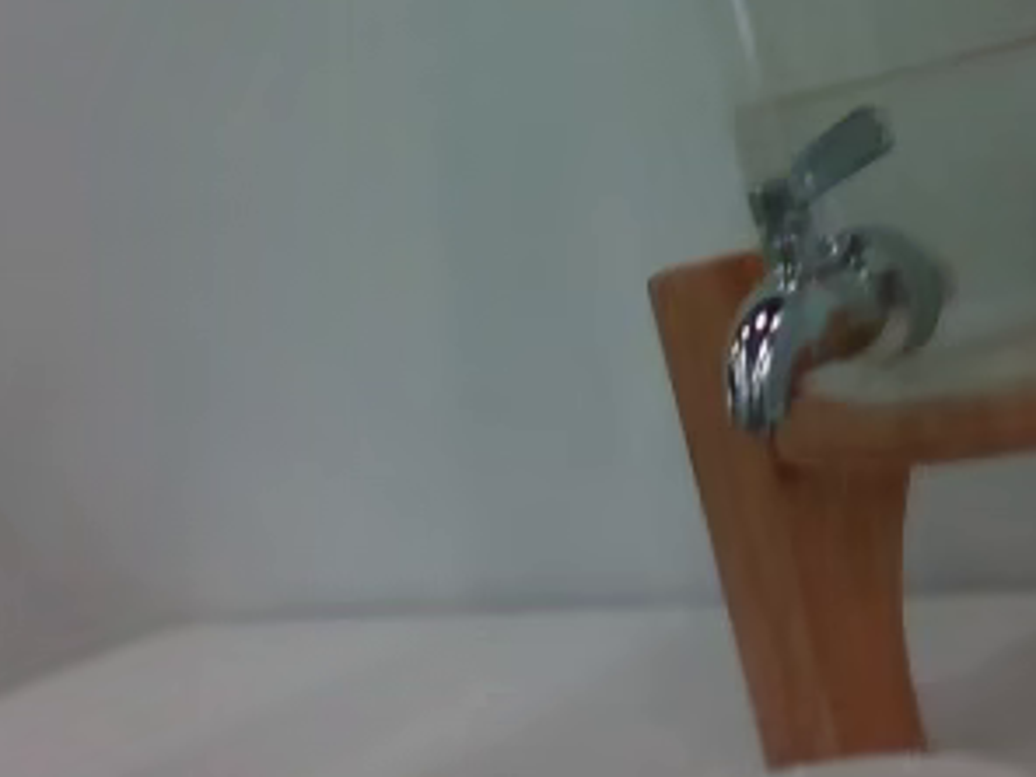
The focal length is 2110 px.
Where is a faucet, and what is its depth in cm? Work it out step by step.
Location: (824, 281)
Endpoints: (763, 184), (859, 355)
Span in the image = √((859 - 763)² + (355 - 184)²) = 196 px
Physical span ≈ 4.6 cm
Distance = focal length · physical span / span in the image = 2110 · 4.6 / 196 = 49.5 cm
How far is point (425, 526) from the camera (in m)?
0.885
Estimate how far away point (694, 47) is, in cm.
75.3
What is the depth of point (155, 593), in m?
1.012
